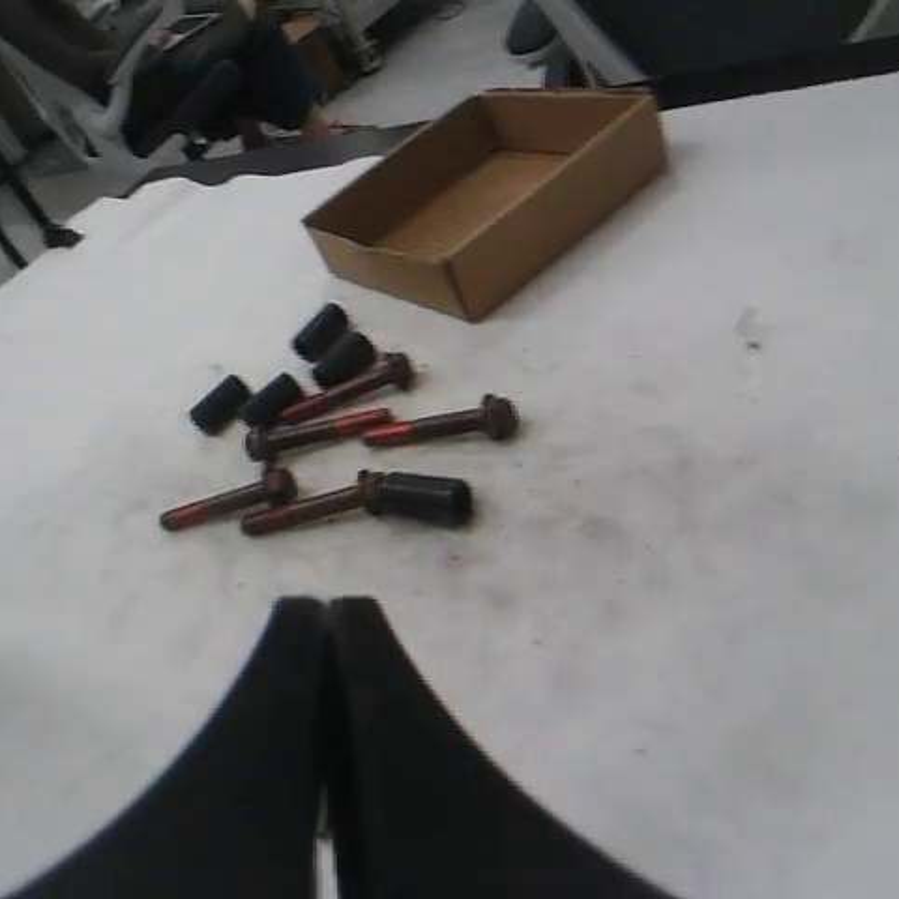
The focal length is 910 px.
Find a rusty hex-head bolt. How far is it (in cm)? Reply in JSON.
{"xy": [497, 420], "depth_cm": 37.6}
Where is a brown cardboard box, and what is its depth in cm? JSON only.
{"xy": [504, 182], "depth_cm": 56.2}
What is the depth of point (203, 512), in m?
0.422
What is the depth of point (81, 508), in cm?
47.8
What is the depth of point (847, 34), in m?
0.767
